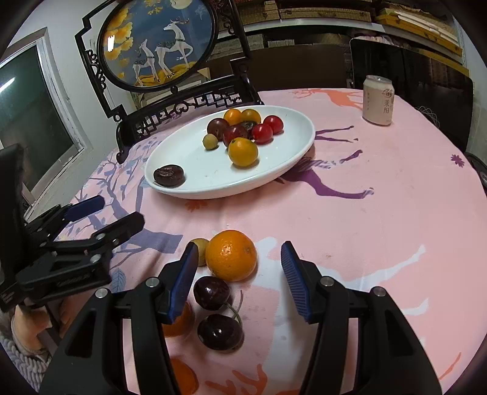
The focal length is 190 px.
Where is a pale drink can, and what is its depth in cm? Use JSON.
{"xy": [378, 100], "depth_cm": 23.1}
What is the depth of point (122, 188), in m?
0.302
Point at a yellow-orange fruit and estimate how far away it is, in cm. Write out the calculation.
Location: (243, 151)
Edges: (227, 152), (258, 152)
Apparent size = 258 - 227 = 31 px
Real size ≈ 3.8 cm
Depth = focal length * real size / apparent size = 190 * 3.8 / 31 = 23.3 cm
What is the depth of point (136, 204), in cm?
25.1
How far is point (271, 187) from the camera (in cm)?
21.0
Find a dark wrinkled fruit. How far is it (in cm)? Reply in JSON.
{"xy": [169, 175], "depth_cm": 22.5}
